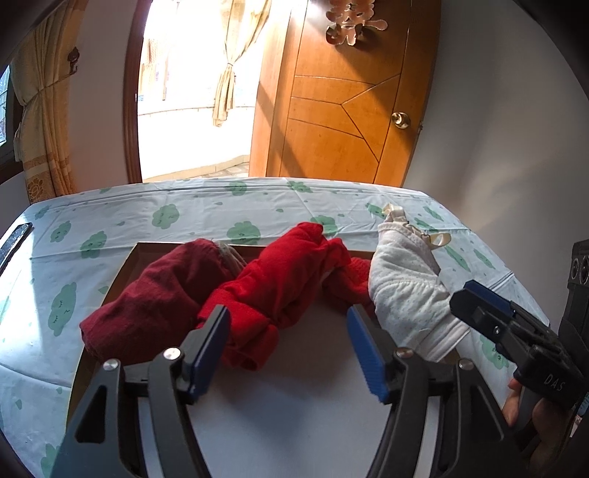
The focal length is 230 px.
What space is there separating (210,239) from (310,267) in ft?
0.490

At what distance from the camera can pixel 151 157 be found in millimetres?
1928

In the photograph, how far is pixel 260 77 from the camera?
1066 mm

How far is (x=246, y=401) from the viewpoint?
13.0 cm

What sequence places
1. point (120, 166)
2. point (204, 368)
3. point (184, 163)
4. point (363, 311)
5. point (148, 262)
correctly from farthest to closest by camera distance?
point (184, 163), point (120, 166), point (148, 262), point (363, 311), point (204, 368)

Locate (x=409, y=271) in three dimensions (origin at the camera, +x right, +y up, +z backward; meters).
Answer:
(0.102, -0.017, -0.170)

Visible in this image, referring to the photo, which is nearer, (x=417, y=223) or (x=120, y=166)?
(x=417, y=223)

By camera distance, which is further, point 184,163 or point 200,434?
point 184,163

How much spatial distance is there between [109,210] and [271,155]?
105.7 centimetres

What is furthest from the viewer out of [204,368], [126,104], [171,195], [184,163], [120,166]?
[184,163]

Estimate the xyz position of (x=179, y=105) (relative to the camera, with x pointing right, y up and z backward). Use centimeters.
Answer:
(-117.8, 158.6, -184.9)

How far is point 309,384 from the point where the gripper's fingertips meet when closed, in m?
0.070

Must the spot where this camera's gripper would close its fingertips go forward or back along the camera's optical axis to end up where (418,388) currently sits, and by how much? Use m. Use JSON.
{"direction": "back", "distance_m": 0.078}

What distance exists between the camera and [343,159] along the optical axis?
890 mm

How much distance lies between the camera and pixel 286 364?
16.0 centimetres

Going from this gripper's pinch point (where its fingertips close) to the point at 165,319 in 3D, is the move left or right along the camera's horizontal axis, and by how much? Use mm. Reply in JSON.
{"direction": "left", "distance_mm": 81}

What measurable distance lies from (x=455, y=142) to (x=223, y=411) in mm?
971

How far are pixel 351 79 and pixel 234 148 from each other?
7.431 feet

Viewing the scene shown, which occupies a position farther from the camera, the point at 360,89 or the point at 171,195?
the point at 360,89

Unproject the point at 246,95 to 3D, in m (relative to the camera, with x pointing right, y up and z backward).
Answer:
(-0.519, 1.942, -2.280)

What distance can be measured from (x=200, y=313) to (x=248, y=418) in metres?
0.082

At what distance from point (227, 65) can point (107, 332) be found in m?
2.851

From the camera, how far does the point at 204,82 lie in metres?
1.864

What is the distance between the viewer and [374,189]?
51.2 cm

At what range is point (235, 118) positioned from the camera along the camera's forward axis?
2397 mm

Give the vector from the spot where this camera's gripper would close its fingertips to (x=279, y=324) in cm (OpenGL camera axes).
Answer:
(-0.6, -1.8, -2.5)

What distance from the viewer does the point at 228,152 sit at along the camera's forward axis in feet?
8.566
